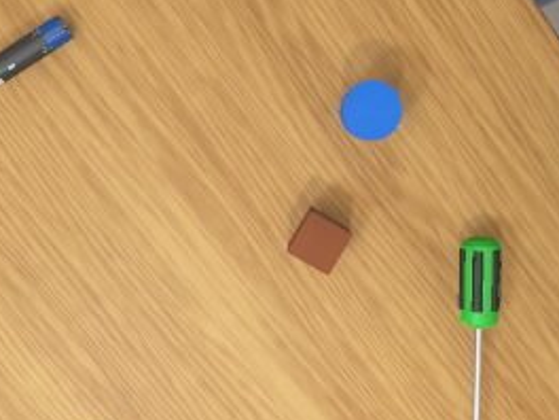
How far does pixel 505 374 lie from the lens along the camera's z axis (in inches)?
15.59

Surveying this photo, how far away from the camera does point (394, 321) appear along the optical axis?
1.293ft

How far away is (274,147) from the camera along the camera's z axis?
0.384 m

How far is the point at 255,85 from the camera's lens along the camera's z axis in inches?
14.98

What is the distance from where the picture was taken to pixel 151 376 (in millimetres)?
402

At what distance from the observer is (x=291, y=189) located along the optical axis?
0.387 metres

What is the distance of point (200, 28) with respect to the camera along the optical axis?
1.239ft

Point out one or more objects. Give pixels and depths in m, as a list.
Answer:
- battery (28, 49): 0.368 m
- cap (371, 111): 0.352 m
- screwdriver (479, 300): 0.368 m
- block (318, 240): 0.363 m
